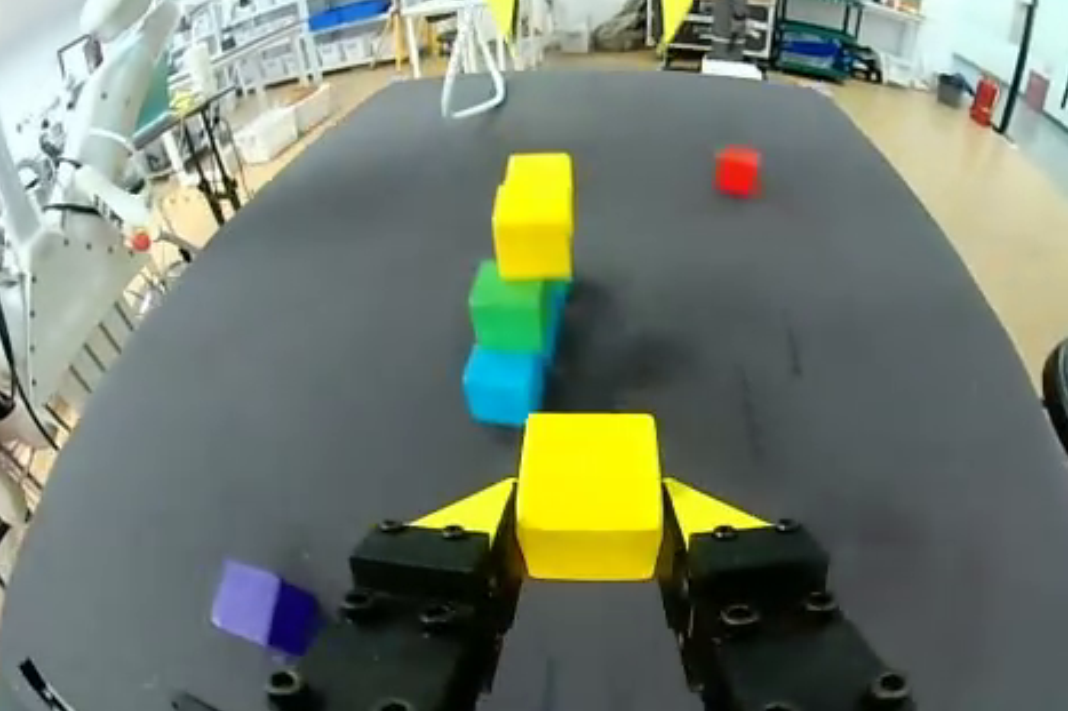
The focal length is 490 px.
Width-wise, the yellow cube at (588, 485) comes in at 2.9 centimetres.
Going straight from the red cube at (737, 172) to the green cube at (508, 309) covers 24.8 centimetres.
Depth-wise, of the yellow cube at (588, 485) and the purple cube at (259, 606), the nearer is the yellow cube.
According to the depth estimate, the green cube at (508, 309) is 19.7 centimetres from the camera.
